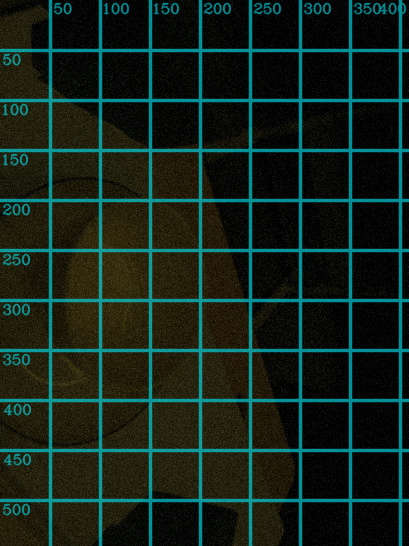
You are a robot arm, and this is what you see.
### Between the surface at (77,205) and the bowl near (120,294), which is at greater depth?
bowl near (120,294)

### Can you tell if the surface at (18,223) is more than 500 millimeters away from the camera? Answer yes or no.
No.

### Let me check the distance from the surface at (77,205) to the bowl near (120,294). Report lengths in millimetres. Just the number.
78

